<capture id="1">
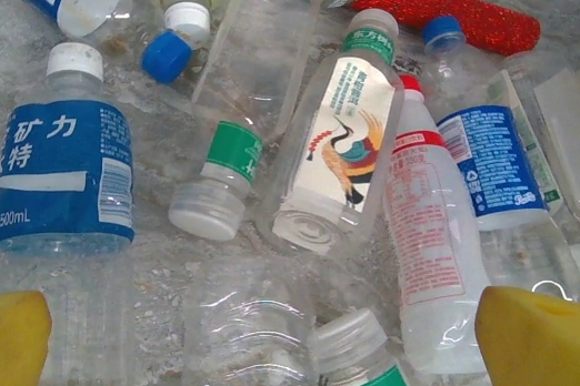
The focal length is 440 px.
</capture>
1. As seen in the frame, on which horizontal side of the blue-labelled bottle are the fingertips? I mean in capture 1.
Right.
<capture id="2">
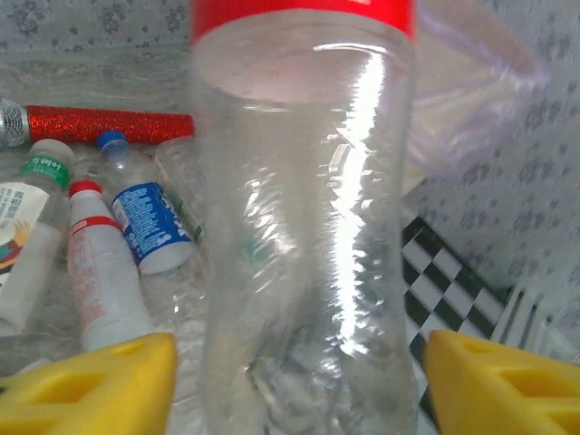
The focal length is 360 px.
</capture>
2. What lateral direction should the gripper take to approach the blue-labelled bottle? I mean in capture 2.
Left.
